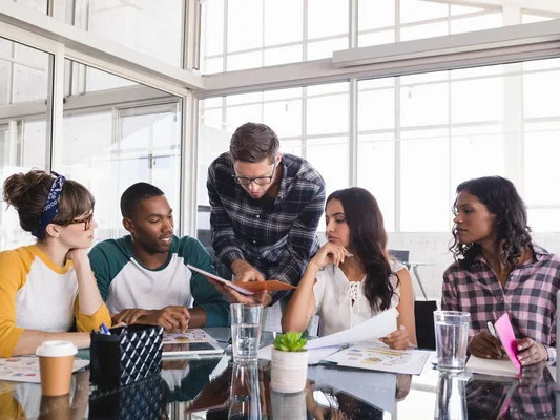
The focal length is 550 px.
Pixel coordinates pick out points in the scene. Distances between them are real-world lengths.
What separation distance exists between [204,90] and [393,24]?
145cm

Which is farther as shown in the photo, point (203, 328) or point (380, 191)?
point (380, 191)

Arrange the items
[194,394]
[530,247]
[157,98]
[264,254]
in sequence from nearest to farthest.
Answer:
[194,394] < [530,247] < [264,254] < [157,98]

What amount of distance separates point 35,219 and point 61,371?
0.78m

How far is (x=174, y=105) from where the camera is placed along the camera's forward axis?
13.3 ft

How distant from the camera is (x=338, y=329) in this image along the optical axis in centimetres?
197

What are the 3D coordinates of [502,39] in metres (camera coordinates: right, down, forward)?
(1.24, -0.95, 3.07)

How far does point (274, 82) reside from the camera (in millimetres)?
3824

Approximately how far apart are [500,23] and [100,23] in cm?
233

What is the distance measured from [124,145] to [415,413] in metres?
2.97

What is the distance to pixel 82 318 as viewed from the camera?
169 cm

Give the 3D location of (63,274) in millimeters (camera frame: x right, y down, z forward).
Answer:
(-689, 206, 1748)

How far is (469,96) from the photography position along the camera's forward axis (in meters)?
3.69

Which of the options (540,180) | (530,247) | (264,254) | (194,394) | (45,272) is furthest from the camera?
(540,180)

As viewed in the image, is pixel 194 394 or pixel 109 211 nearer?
pixel 194 394

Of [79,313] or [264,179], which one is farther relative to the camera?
[264,179]

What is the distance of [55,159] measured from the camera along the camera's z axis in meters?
2.99

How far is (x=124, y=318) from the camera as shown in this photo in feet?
5.86

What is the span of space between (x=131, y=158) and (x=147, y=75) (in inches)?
22.7

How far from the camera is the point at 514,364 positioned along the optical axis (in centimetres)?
137

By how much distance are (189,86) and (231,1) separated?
0.69m

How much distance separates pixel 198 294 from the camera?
7.12ft

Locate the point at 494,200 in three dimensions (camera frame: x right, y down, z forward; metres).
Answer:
(0.82, -0.04, 2.11)
